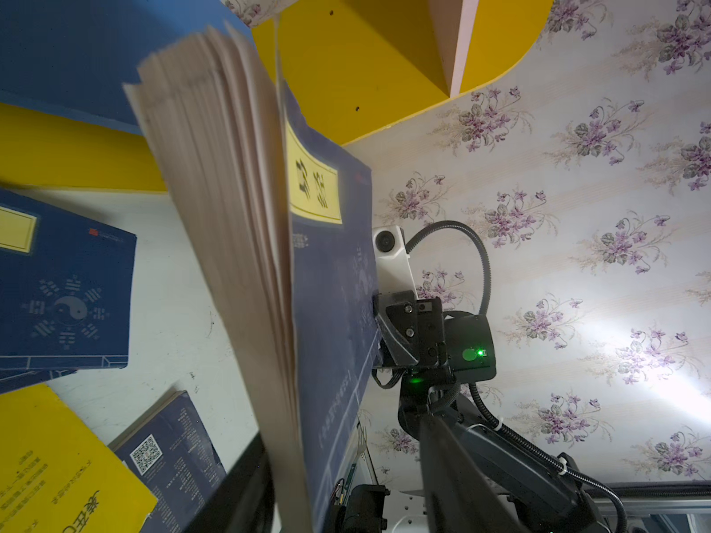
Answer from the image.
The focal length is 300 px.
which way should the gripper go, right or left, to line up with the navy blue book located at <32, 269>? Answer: left
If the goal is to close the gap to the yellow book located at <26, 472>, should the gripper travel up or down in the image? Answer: down
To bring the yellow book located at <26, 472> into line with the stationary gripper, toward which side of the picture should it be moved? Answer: right
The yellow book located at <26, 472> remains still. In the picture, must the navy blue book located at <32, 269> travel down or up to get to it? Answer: down
